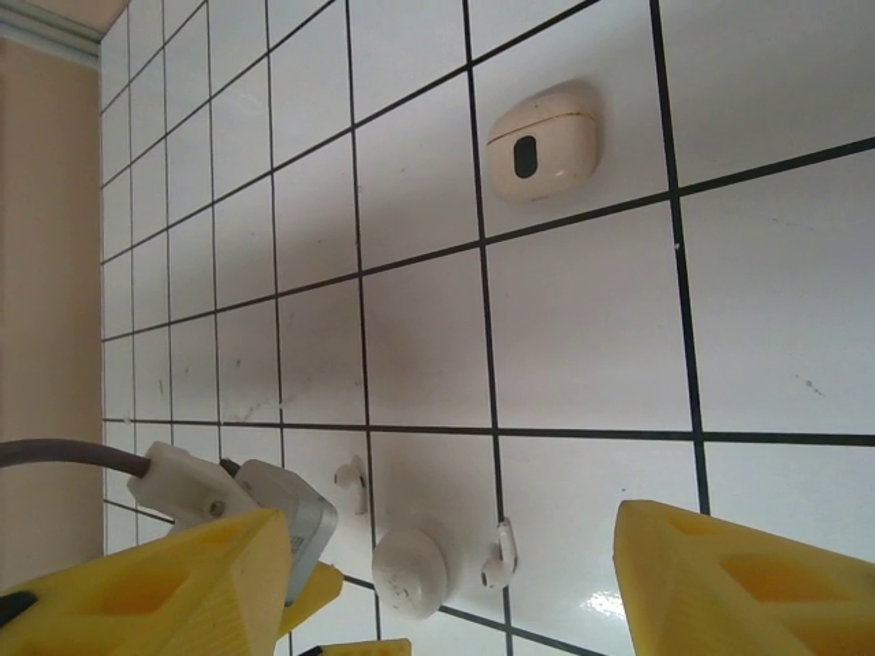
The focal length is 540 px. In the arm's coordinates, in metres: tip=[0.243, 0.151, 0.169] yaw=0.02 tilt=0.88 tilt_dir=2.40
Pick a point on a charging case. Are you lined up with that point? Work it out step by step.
Charging case: pixel (544, 140)
Spot straight below the gripper: (716, 447)
Offset right in the picture: about -0.053 m
Offset up in the picture: about 0.133 m
Picture right, in the arm's axes = (cos(yaw), sin(yaw)) = (cos(0.02), sin(0.02)) = (1.000, 0.020)
Picture up, in the arm's axes = (-sin(yaw), cos(yaw)) = (-0.020, 1.000)
Move = offset right * picture right + offset up * picture up = -0.053 * (1.000, 0.020) + 0.133 * (-0.020, 1.000) = (-0.056, 0.132) m
Goal = tip + move = (0.243, 0.151) + (-0.056, 0.132) = (0.187, 0.283) m
Length of the move = sqrt((-0.056)^2 + 0.132^2) = 0.143 m
Lined up (within 0.02 m)? 0.143 >= 0.02, so no
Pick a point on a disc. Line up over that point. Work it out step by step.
Disc: pixel (410, 571)
Spot straight below the gripper: (716, 447)
Offset right in the picture: about -0.155 m
Offset up in the picture: about -0.075 m
Picture right, in the arm's axes = (cos(yaw), sin(yaw)) = (cos(0.02), sin(0.02)) = (1.000, 0.020)
Picture up, in the arm's axes = (-sin(yaw), cos(yaw)) = (-0.020, 1.000)
Move = offset right * picture right + offset up * picture up = -0.155 * (1.000, 0.020) + (-0.075) * (-0.020, 1.000) = (-0.153, -0.078) m
Goal = tip + move = (0.243, 0.151) + (-0.153, -0.078) = (0.090, 0.073) m
Length of the move = sqrt((-0.153)^2 + (-0.078)^2) = 0.172 m
Already lined up (within 0.02 m)? 0.172 >= 0.02, so no
